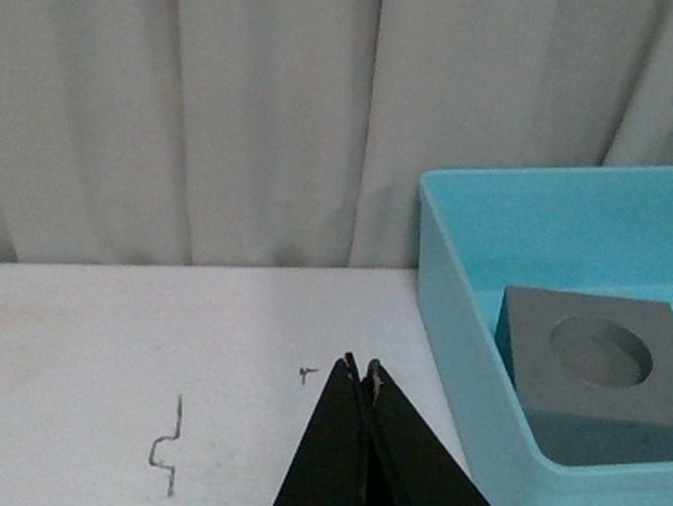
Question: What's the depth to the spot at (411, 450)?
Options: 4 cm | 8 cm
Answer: 8 cm

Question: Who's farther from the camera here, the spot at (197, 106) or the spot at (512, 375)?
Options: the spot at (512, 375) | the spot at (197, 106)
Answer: the spot at (197, 106)

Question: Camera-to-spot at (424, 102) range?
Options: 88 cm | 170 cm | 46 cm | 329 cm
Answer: 46 cm

